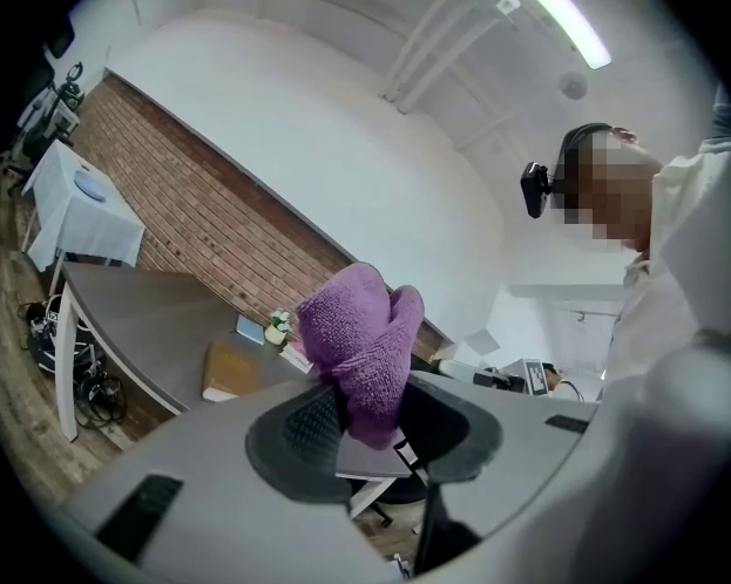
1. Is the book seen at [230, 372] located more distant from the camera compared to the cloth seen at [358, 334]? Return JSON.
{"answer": true}
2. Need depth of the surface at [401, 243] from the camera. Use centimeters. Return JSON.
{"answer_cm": 118.6}
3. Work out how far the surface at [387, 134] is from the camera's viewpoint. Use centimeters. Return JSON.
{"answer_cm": 112.0}
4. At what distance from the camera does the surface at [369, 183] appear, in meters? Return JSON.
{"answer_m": 1.075}
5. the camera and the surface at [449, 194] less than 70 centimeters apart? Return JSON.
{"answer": false}
